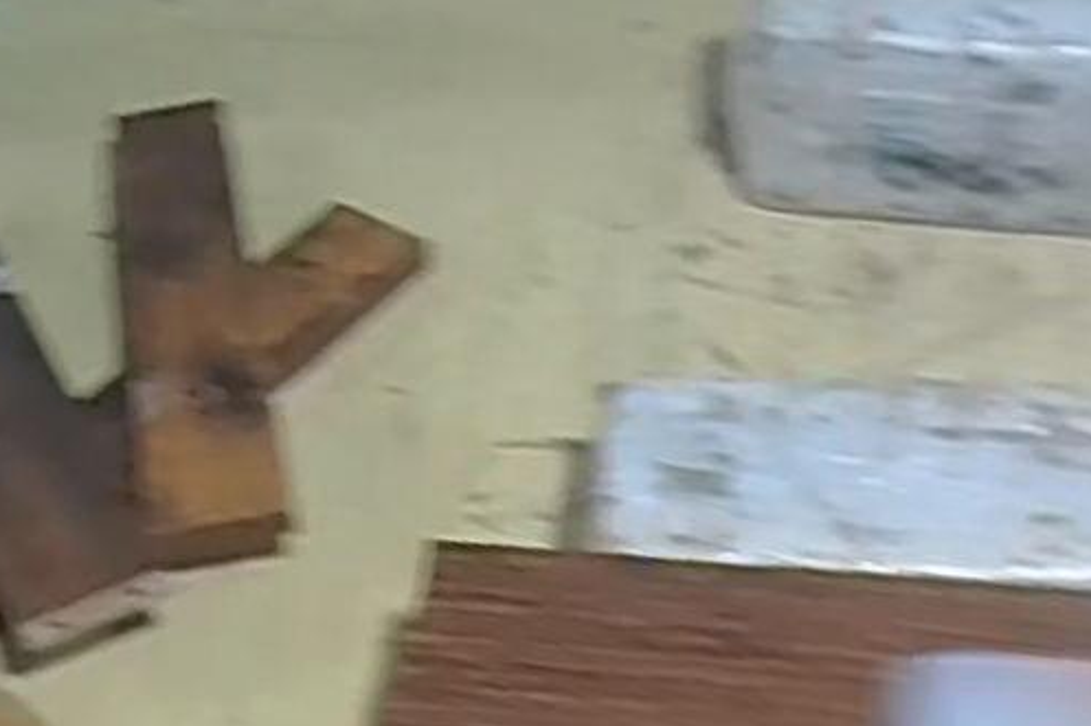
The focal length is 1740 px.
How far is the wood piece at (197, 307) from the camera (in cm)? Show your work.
Opposite edges: (139, 112), (222, 564)
Actual size ≈ 21.3 cm
Size in the image = √((222 − 139)² + (564 − 112)²) = 460 px
Depth = focal length × actual size / size in the image = 1740 × 21.3 / 460 = 80.6 cm
